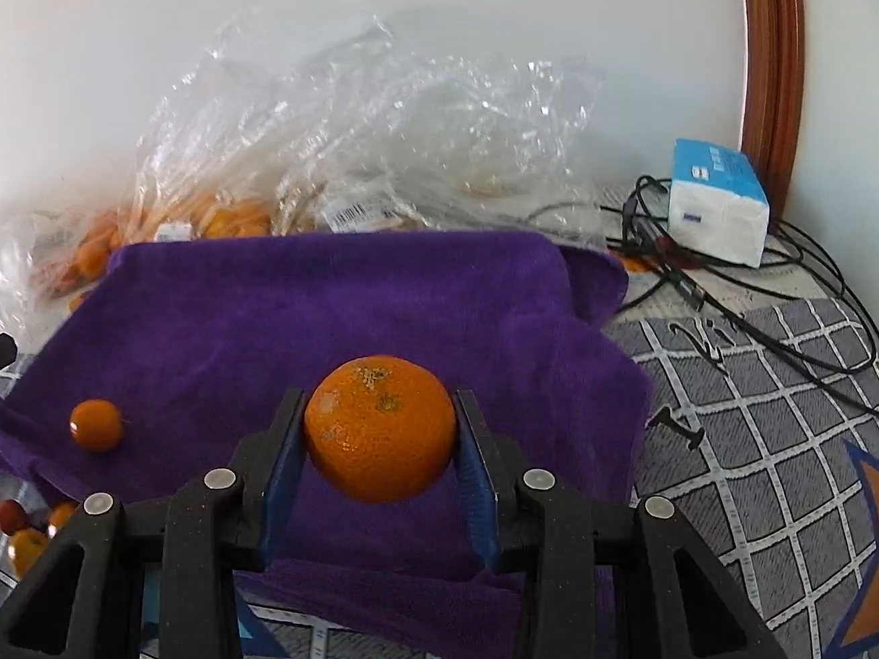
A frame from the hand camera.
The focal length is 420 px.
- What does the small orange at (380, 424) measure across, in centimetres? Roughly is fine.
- About 4 centimetres
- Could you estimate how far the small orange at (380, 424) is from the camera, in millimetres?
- About 93 millimetres
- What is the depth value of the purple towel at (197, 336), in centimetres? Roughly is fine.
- About 26 centimetres
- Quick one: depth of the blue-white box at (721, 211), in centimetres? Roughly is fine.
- About 23 centimetres
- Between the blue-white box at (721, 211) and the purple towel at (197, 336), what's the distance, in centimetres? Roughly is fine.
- About 39 centimetres
